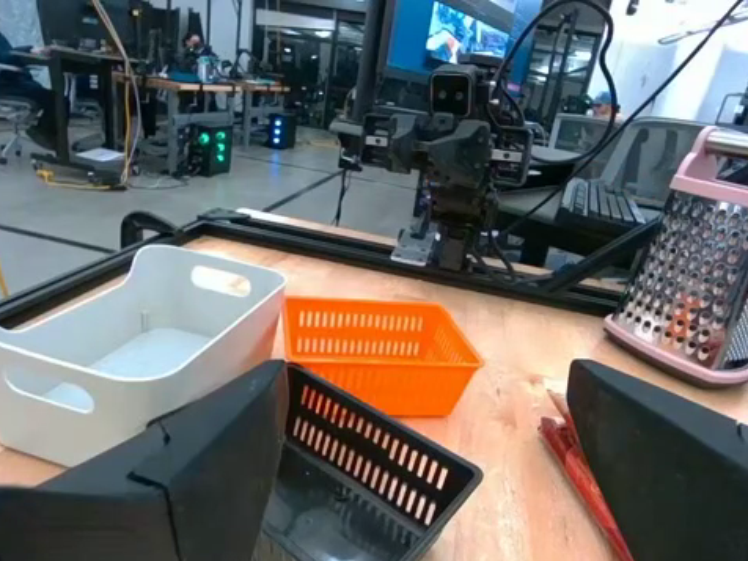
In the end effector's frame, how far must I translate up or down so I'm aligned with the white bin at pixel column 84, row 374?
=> 0.082 m down.
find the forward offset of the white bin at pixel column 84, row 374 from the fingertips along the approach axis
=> 0.144 m.
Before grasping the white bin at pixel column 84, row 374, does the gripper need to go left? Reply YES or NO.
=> YES.
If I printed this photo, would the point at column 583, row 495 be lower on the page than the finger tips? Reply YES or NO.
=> YES.
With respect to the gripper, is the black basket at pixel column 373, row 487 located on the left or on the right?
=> Left.
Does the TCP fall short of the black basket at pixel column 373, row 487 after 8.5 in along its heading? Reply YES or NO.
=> NO.
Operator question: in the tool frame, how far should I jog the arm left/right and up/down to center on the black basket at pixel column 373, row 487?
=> 0.015 m to the left, 0.175 m down.
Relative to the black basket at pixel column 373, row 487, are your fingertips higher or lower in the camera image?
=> Higher.
